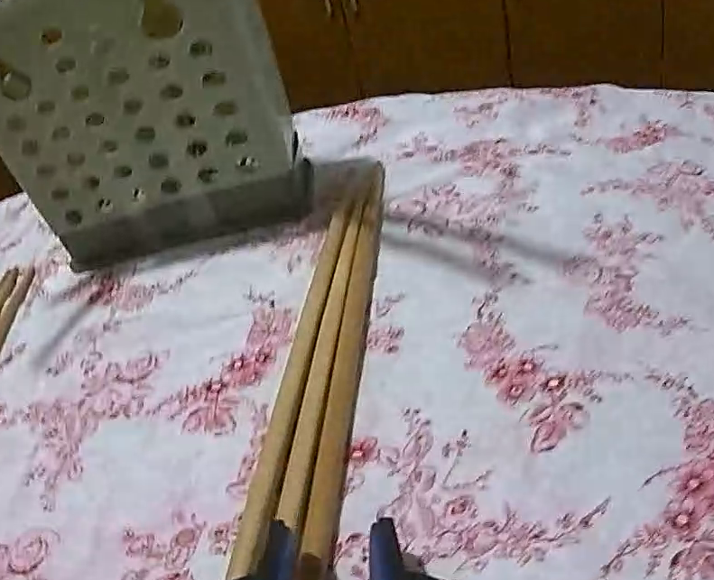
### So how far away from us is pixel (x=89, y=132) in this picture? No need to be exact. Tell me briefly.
Looks like 22 centimeters.

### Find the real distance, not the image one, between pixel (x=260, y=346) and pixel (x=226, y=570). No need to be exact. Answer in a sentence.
It's about 8 centimeters.

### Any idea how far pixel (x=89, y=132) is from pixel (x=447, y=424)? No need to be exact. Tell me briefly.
Roughly 19 centimeters.

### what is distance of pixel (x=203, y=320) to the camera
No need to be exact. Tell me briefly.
About 21 centimeters.

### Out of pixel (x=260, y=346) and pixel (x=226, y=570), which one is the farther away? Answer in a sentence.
The more distant is pixel (x=260, y=346).

